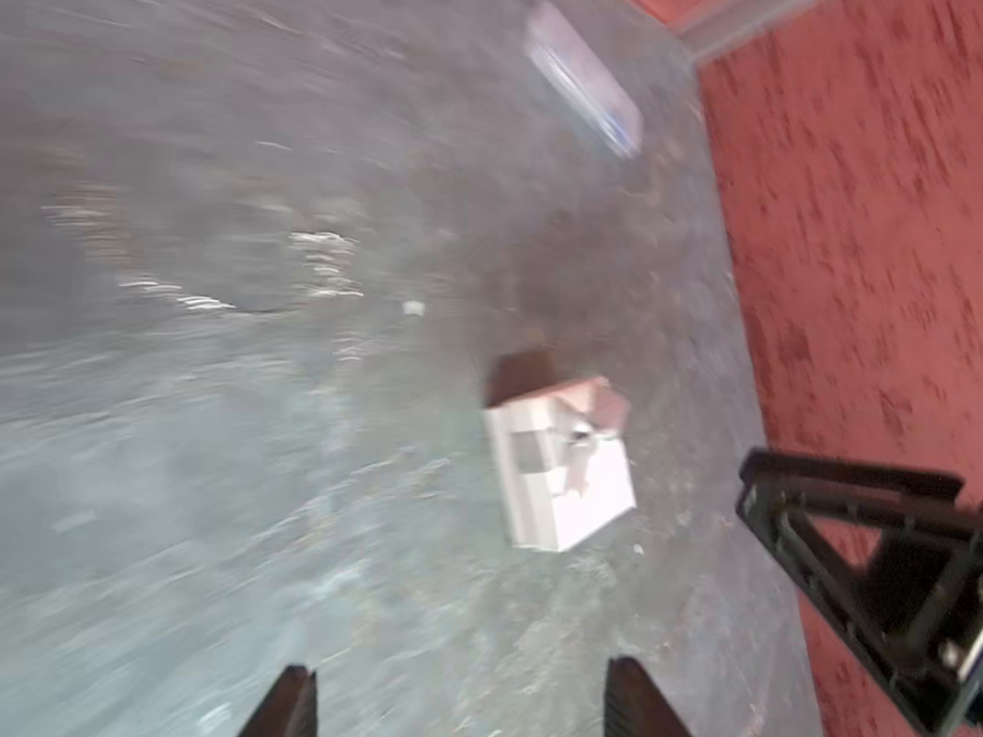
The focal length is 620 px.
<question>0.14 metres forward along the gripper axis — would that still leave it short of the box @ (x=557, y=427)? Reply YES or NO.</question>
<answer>YES.</answer>
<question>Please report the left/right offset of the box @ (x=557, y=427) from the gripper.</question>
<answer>Right: 0.049 metres.</answer>
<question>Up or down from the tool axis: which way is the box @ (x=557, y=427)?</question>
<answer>Down.</answer>
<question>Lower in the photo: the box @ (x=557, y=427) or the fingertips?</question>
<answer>The fingertips.</answer>
